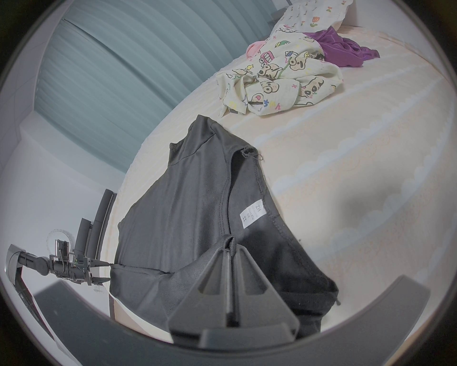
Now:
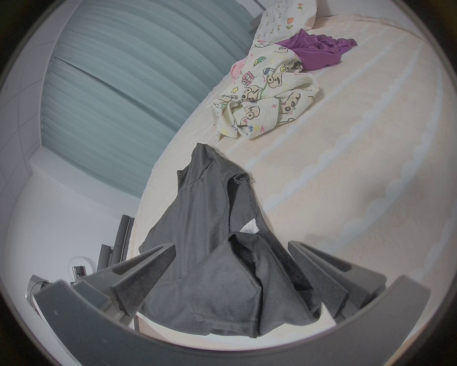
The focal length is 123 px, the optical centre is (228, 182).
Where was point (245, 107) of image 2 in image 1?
[261, 82]
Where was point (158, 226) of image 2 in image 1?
[141, 202]
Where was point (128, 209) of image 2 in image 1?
[112, 184]
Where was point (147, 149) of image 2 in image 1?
[141, 123]
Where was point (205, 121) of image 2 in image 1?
[208, 98]
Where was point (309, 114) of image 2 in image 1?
[328, 103]
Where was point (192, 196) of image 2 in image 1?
[184, 171]
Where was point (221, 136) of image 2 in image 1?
[227, 111]
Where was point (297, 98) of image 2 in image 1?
[320, 83]
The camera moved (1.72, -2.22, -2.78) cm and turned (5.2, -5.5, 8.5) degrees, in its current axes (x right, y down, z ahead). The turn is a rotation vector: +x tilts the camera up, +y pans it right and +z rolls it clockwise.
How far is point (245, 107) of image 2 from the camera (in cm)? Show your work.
Same point in image 1: (261, 82)
Lens distortion: too large to triangulate
Estimated depth ≈ 20.5 cm
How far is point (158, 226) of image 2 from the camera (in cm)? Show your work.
Same point in image 1: (141, 202)
Lens distortion: too large to triangulate
Estimated depth ≈ 38.7 cm
